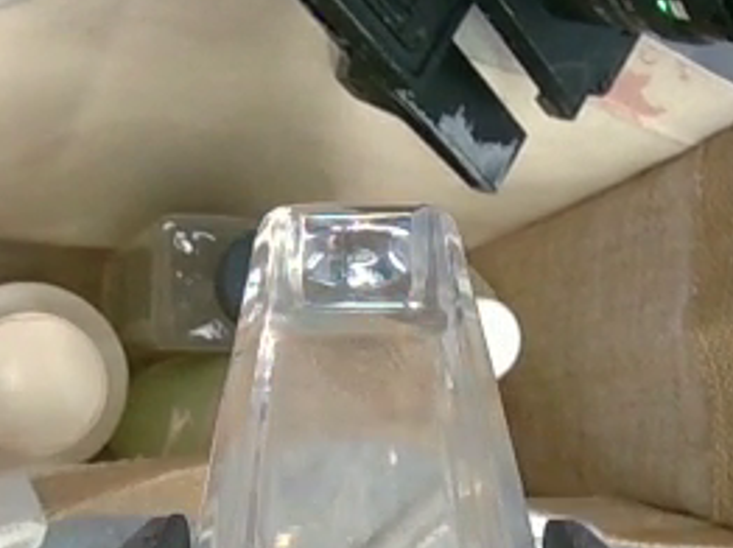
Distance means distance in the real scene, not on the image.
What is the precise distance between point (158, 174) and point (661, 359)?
0.656 feet

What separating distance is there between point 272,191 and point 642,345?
15.9 centimetres

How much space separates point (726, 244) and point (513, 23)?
0.124 m

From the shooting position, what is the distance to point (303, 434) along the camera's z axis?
0.490 feet

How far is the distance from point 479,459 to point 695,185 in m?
0.247

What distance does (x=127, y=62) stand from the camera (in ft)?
1.116

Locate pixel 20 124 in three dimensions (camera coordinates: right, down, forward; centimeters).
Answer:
(-11.1, -4.8, 36.0)

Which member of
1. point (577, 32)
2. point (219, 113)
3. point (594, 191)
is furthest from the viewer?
point (594, 191)

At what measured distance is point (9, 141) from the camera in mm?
371

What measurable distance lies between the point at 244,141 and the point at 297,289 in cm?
23.3

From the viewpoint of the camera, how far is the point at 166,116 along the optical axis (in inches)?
14.93

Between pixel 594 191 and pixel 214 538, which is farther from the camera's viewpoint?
pixel 594 191

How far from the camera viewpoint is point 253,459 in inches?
5.76

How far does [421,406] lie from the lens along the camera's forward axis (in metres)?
0.153

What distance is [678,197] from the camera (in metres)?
0.371

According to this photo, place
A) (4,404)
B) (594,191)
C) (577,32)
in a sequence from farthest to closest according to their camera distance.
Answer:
(594,191) > (4,404) > (577,32)

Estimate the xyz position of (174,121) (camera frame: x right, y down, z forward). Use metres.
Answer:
(-0.066, -0.052, 0.385)

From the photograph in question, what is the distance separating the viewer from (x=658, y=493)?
0.377m

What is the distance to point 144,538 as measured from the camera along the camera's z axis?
0.131 metres

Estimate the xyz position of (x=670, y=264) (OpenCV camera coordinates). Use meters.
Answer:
(0.102, -0.003, 0.368)

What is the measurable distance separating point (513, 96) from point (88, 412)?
0.169 metres
